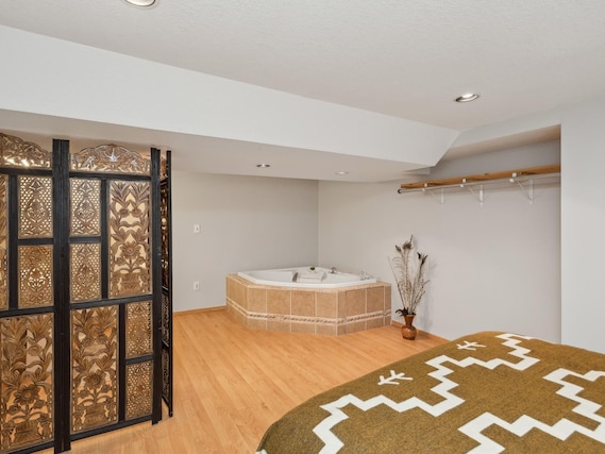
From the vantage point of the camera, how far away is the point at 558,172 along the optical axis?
104 inches

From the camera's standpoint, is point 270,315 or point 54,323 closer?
point 54,323

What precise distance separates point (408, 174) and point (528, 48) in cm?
226

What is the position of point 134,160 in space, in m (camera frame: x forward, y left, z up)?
(2.12, 1.09, 0.43)

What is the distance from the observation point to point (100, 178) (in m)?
2.01

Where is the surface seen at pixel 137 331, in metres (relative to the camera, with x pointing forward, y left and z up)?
(2.18, 1.10, -0.69)

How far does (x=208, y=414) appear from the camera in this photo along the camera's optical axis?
92.9 inches

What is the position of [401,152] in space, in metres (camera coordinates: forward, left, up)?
(2.83, -0.83, 0.63)

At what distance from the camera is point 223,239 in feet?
16.5

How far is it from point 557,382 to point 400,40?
5.41ft

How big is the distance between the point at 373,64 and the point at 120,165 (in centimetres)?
162

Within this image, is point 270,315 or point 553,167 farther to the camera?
point 270,315

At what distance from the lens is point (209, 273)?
494 cm

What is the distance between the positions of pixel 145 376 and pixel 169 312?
443 mm

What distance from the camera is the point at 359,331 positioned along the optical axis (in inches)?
161

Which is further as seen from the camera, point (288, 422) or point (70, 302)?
point (70, 302)

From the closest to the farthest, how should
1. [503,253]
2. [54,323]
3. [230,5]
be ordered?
[230,5]
[54,323]
[503,253]

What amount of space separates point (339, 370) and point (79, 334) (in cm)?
212

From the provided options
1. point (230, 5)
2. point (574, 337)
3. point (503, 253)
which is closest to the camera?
point (230, 5)

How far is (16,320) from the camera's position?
5.97 feet

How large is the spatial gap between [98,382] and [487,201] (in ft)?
11.7

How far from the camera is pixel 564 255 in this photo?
235cm

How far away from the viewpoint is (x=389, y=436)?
1104mm
